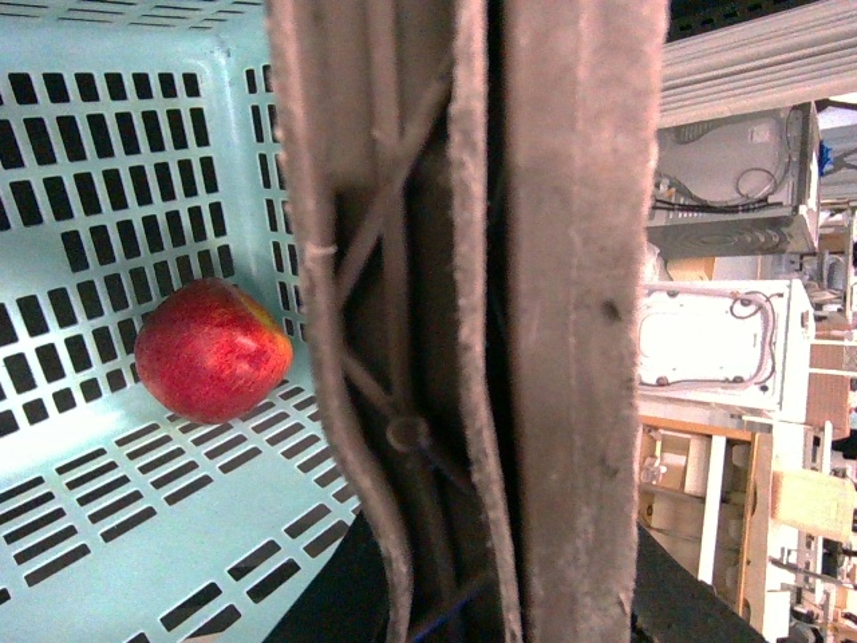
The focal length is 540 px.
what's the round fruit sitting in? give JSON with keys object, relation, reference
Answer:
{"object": "red fruit", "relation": "in", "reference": "pale slotted basket"}
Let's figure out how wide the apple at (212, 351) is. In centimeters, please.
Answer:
The apple at (212, 351) is roughly 6.8 centimetres across.
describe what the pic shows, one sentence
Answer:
A red, apple-like fruit sits in a pale slotted basket, partly blocked by a blurry brown-grey gripper finger, with cluttered shelves and equipment on the right.
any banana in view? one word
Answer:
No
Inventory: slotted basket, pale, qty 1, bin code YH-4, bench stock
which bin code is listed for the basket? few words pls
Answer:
Bin code YH-4
